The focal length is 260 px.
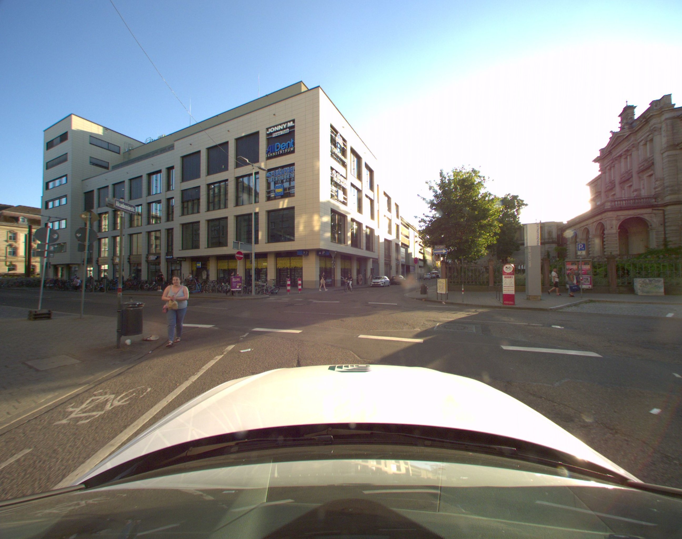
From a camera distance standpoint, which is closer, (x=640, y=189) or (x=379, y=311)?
(x=379, y=311)

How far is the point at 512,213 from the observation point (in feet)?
182

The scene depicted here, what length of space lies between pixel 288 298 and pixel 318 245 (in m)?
8.13

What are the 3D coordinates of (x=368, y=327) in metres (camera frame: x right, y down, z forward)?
(0.64, 1.69, 7.33)

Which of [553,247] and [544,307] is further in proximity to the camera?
[553,247]

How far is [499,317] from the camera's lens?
31.6 feet

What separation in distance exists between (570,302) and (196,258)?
122 feet

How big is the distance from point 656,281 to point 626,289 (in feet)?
4.31

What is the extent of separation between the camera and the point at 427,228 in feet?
70.2

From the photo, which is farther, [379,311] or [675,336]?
[379,311]

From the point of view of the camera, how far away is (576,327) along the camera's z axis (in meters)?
7.58

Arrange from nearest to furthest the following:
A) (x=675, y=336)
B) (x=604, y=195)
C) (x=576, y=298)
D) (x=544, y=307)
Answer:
(x=675, y=336) → (x=544, y=307) → (x=576, y=298) → (x=604, y=195)

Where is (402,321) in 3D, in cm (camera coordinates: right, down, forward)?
(185, 171, 825)

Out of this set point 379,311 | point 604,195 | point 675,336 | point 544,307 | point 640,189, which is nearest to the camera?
point 675,336

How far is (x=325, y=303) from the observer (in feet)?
46.6

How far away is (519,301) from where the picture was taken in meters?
14.6

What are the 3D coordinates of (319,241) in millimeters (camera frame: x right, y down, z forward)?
(-2499, -2467, 23843)

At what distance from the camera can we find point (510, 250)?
54.0 meters

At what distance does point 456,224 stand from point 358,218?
45.6 feet

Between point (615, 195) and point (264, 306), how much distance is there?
153 ft

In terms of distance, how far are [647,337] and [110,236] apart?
5970cm

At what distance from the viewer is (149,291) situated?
2370 cm

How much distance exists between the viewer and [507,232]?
2351 inches
